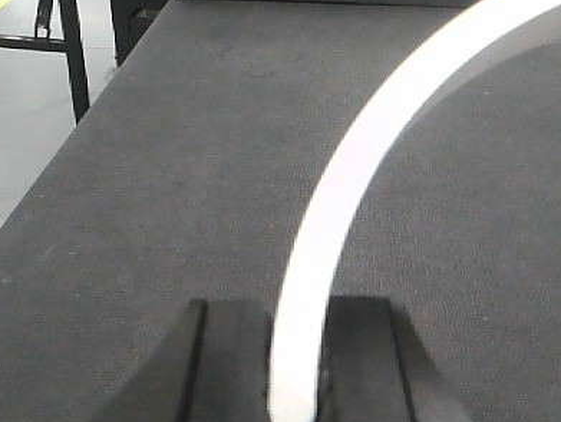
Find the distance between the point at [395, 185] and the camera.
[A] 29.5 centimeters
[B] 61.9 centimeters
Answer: B
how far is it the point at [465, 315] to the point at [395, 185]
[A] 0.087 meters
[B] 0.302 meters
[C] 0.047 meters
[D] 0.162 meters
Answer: D
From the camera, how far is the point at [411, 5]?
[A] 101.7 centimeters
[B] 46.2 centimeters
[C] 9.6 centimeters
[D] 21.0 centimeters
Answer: A
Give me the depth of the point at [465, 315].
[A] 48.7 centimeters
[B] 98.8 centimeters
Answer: A
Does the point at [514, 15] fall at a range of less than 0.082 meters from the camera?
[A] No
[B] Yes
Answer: A
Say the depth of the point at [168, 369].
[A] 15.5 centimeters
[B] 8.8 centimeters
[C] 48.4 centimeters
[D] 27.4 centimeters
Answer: B
